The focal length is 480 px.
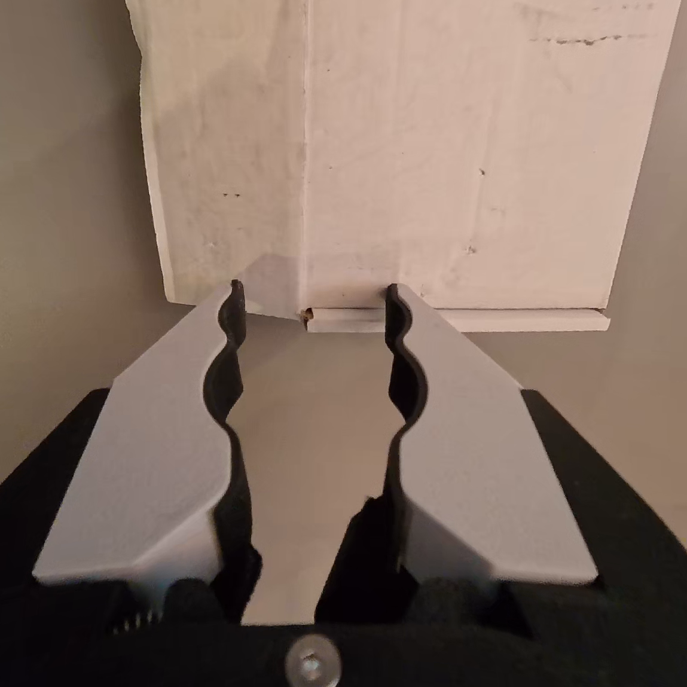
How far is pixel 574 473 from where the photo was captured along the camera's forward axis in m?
0.078

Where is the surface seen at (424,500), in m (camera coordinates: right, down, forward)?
(0.012, 0.023, 0.073)

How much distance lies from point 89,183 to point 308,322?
99 mm

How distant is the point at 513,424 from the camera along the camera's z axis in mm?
87

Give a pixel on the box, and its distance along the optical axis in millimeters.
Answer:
(459,38), 129 millimeters

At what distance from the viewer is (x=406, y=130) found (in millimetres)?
135

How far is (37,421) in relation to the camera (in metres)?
0.197

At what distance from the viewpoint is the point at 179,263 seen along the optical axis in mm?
153

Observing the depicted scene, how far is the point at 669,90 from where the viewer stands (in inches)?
7.77

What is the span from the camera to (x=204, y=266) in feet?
0.494

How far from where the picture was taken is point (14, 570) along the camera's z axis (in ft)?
0.197

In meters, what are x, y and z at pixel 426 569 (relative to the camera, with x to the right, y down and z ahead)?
(0.012, 0.034, 0.074)
